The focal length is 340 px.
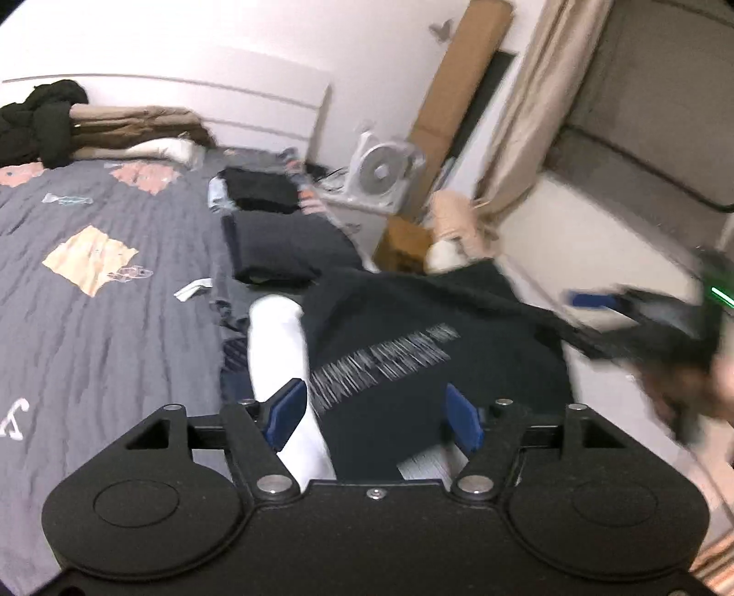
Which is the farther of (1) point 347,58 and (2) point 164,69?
(1) point 347,58

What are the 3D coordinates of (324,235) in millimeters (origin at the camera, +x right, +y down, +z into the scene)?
(-98, -124, 621)

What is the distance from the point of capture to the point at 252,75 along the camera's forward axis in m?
1.178

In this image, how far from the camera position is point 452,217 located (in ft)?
3.466

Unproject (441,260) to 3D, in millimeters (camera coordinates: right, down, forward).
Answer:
(184, -119, 965)

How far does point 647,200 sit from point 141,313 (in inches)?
56.29

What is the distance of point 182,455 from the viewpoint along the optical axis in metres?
0.065

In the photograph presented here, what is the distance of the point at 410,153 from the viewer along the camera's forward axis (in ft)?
4.922

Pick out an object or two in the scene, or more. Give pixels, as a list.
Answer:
- white garment (275,349)

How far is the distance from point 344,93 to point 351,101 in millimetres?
60

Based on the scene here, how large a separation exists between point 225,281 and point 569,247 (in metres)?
1.074

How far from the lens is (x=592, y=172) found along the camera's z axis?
104.4 centimetres

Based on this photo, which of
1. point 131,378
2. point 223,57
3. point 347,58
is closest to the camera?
point 131,378

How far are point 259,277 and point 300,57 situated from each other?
130.5 centimetres

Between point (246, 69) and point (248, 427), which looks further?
point (246, 69)

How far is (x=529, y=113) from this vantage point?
1.012 meters

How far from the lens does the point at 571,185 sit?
3.515 ft

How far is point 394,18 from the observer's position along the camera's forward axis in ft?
4.202
